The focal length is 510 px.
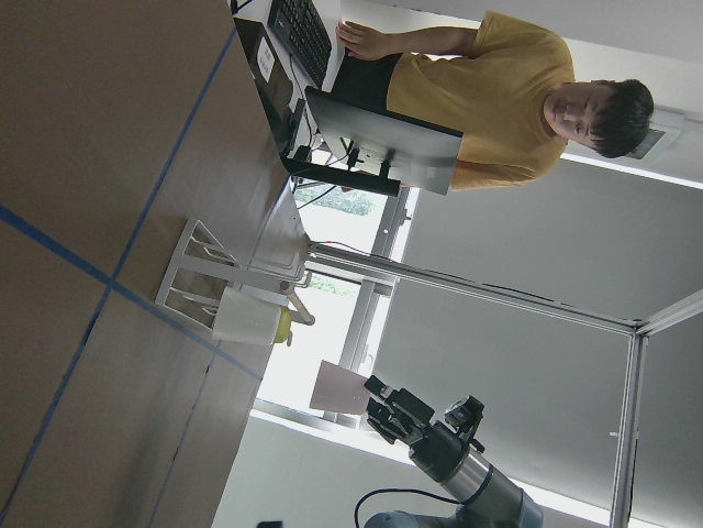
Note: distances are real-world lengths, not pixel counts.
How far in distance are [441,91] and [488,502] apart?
1186 mm

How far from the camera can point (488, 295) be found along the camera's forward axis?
1367 millimetres

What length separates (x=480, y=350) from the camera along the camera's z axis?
2.533 metres

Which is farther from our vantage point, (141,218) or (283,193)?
(283,193)

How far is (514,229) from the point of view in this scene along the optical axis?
9.112ft

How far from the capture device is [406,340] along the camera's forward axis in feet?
8.486

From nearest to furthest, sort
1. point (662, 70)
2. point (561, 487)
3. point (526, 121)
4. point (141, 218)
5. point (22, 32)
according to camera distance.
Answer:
point (22, 32), point (141, 218), point (526, 121), point (662, 70), point (561, 487)

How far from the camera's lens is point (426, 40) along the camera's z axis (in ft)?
5.066

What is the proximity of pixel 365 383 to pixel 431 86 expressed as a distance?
108.3 cm

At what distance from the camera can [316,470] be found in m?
2.335

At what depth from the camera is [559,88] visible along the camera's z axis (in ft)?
4.663

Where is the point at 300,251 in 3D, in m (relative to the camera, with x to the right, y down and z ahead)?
(-0.139, -0.042, 1.371)

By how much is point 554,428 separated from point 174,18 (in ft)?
7.829

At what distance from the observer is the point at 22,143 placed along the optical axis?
1.380ft

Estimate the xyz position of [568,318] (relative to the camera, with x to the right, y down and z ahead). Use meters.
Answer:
(0.571, 0.136, 1.348)

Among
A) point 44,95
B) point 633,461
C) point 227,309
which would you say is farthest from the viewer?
point 633,461

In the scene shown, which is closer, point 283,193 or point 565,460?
point 283,193

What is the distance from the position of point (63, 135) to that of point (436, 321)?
2284 mm

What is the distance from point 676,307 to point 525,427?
143.5 cm

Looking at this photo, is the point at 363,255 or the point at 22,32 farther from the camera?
the point at 363,255

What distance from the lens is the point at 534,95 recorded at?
1.469m

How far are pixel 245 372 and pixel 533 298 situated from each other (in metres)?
0.759

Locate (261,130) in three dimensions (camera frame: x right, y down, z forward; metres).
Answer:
(-0.160, -0.243, 0.910)
